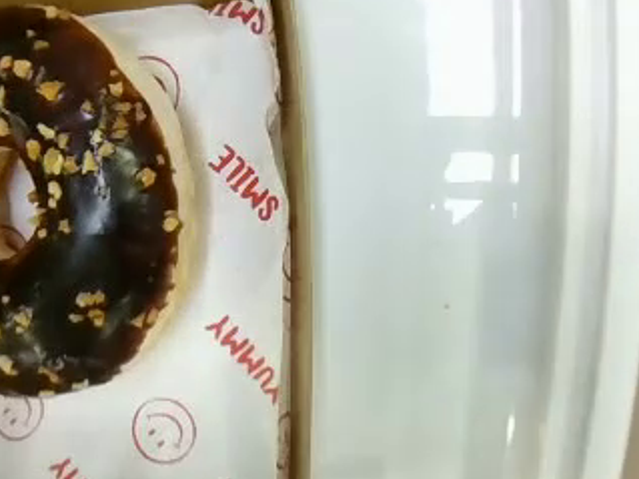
Which object has the greater depth, the spot at <153, 133> or the spot at <335, 293>? Reply in plain English.

The spot at <335, 293>, I'd say.

How far off is the spot at <375, 207> from whoever took this picture? No need to be exact. Reply in plain English.

I'd say 171 millimetres.

Estimate, in the real 3D scene, the distance from the spot at <87, 61> to the spot at <335, 293>. No need to be exact. Reply in plain English.

I'd say 79 millimetres.

camera to the spot at <101, 285> longer than camera to the spot at <179, 101>? True or false?

False

In this picture, how far from the camera is the spot at <277, 473>? No need to be exact. Reply in plain English.

Close to 181 millimetres.

Say how far the spot at <277, 473> is from the spot at <179, 101>. No need to be exact. Reply in plain English.

Approximately 97 millimetres.

Distance of the spot at <375, 207> relative to the spot at <153, 133>? No need to be exact. Reply in plain English.

Approximately 55 millimetres.

